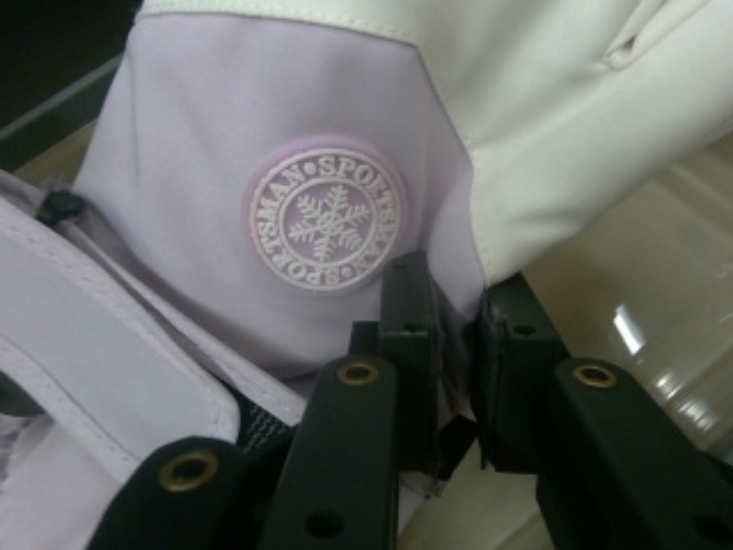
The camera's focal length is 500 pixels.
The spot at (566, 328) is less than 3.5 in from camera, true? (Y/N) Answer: N
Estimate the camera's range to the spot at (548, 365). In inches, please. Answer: 3.0 in
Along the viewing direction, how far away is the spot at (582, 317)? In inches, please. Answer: 7.0 in
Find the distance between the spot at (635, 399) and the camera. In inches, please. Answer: 2.5 in
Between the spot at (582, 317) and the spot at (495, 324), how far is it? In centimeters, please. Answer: 11.0 cm
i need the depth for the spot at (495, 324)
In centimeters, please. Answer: 8.4 cm
